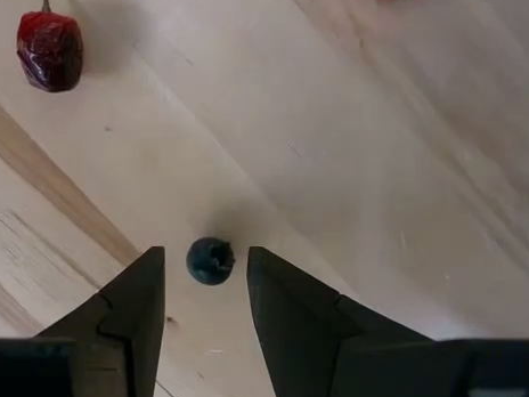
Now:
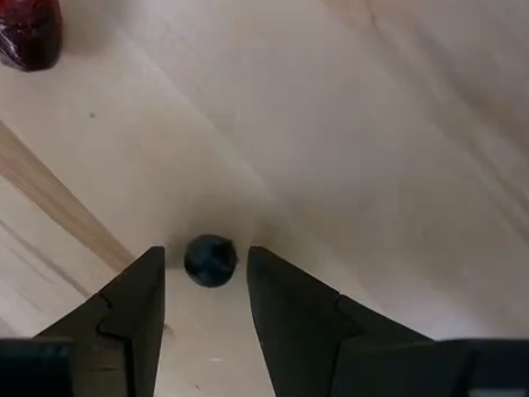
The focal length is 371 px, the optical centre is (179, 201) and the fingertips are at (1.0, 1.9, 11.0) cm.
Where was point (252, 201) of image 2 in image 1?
[249, 204]
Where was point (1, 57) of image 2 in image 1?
[30, 80]
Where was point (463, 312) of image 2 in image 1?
[443, 308]
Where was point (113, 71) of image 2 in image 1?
[128, 90]
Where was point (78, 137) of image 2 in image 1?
[94, 148]
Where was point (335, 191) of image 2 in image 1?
[325, 196]
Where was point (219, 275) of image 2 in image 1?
[217, 274]
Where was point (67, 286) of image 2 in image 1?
[82, 280]
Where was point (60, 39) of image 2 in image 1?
[82, 64]
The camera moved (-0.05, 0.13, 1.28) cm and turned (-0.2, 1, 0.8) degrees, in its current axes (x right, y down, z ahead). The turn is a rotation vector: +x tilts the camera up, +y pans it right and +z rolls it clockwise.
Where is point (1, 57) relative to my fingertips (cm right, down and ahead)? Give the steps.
Same point in image 1: (30, 80)
Lens distortion: small
Without the rotation = (30, 80) rotated by (0.2, -1, -0.8) degrees = (21, 80)
Disparity in y = 80 - 57 = 23 px
Pixels from centre = 80 - 201 = -121 px
Depth = (focal length * move down - pixels from centre * move ahead) / disparity = (371 * 0.13 - (-121) * 1.28) / 23 = (48.23 - (-154.88)) / 23 = 203.11 / 23 = 8.8 cm
Right of the camera = (x - centre x) * depth / focal length = (1 - 179) * 8.8 / 371 = -4.2 cm
Down from the camera = (y - centre y) * depth / focal length = (57 - 201) * 8.8 / 371 = -3.4 cm
From the fingertips = (right, down, depth) - fingertips = (-4.2, -3.4, 8.8) - (1.0, 1.9, 11.0) = (-5.2, -5.3, -2.2) cm
Between the fingers? no
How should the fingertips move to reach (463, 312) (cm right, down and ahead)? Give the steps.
Same point in image 1: (443, 308)
Lens distortion: small
Without the rotation = (443, 308) rotated by (0.2, -1, -0.8) degrees = (435, 302)
Disparity in x = 435 - 463 = -28 px
Pixels from centre = 435 - 179 = 256 px
Depth = (focal length * move right - pixels from centre * move ahead) / disparity = (371 * (-0.05) - 256 * 1.28) / (-28) = (-18.55 - 327.68) / (-28) = -346.23 / (-28) = 12.4 cm
Right of the camera = (x - centre x) * depth / focal length = (463 - 179) * 12.4 / 371 = 9.5 cm
Down from the camera = (y - centre y) * depth / focal length = (312 - 201) * 12.4 / 371 = 3.7 cm
From the fingertips = (right, down, depth) - fingertips = (9.5, 3.7, 12.4) - (1.0, 1.9, 11.0) = (8.5, 1.8, 1.4) cm
Between the fingers? no
